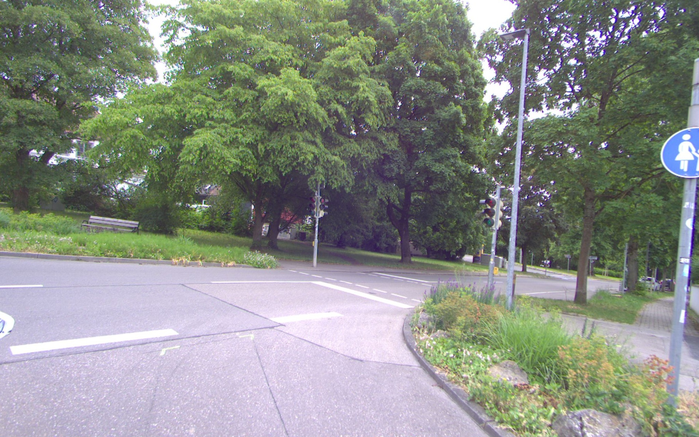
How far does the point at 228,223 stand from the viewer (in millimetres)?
33196

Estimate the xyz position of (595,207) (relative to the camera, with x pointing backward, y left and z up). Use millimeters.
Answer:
(-12454, -8458, 699)

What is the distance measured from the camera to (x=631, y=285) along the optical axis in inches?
897

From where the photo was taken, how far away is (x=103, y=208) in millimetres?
28116

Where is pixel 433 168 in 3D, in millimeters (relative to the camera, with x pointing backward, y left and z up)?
(-18834, -4305, 3036)

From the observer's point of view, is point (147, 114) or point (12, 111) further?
point (12, 111)

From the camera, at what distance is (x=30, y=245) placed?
29.4 ft

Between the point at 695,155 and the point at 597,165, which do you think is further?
the point at 597,165

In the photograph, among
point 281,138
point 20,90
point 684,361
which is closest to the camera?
point 684,361

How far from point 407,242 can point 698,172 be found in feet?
76.3

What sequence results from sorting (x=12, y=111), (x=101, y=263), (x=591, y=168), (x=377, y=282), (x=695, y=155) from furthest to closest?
(x=12, y=111)
(x=377, y=282)
(x=591, y=168)
(x=101, y=263)
(x=695, y=155)

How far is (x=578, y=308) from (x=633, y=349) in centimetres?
517

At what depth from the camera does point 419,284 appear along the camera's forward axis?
1417 cm

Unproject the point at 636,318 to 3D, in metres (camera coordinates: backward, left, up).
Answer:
(-11.47, -9.12, -2.78)

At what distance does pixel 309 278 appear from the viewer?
11.5 metres

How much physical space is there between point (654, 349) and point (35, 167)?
25894 mm

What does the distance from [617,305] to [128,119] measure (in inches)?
783

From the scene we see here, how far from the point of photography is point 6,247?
8492 millimetres

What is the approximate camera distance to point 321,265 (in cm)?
1729

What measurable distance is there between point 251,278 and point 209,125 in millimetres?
7459

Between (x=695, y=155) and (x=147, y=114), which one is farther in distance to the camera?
(x=147, y=114)

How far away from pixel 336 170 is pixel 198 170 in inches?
219

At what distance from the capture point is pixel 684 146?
3122mm
